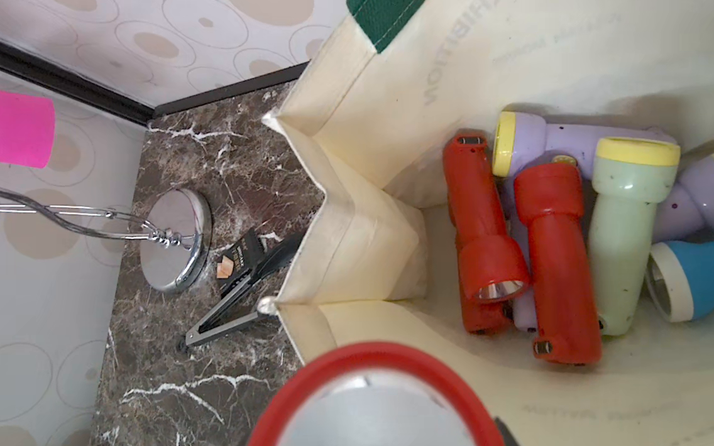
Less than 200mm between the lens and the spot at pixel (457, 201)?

Nope

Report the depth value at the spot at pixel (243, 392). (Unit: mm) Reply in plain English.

The camera sees the spot at pixel (243, 392) at a depth of 522mm.

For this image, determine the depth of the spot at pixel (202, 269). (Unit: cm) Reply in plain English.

Along the camera's viewing axis, the spot at pixel (202, 269) is 60.7cm out.

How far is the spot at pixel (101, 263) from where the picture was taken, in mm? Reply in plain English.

Along the camera's viewing axis, the spot at pixel (101, 263) is 765mm out.

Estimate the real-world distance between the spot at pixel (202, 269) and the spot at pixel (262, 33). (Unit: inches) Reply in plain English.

The 3D distance between the spot at pixel (202, 269) and the spot at pixel (262, 33) comes to 12.3in.

